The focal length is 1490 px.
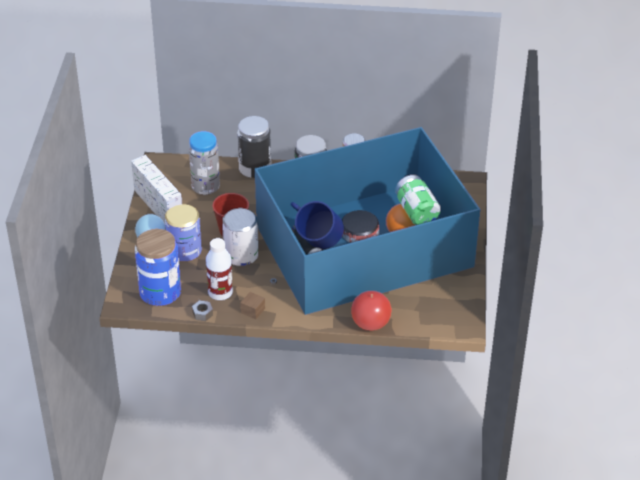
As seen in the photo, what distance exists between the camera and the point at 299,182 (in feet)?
10.92

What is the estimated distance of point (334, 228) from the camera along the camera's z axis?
3.16m

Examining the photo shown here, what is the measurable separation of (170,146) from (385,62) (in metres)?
0.63

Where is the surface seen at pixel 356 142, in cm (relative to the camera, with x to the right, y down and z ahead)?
(8.3, -22.1, 337.9)

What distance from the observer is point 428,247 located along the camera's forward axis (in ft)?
10.42

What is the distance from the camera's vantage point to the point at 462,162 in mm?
3827

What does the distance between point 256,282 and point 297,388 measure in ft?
3.54

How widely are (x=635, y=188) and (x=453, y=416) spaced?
1181mm

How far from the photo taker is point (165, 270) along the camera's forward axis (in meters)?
3.11

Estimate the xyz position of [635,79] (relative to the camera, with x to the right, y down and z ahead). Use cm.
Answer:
(113.0, -57.5, 534.0)

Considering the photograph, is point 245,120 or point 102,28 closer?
point 245,120

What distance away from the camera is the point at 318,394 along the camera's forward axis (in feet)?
13.93

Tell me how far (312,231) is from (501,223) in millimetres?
1646

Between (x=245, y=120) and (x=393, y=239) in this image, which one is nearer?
(x=393, y=239)

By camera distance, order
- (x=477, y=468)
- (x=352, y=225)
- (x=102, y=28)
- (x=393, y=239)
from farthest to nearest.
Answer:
(x=102, y=28)
(x=477, y=468)
(x=352, y=225)
(x=393, y=239)

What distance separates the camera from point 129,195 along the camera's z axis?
4868mm

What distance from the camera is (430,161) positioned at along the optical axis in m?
3.35
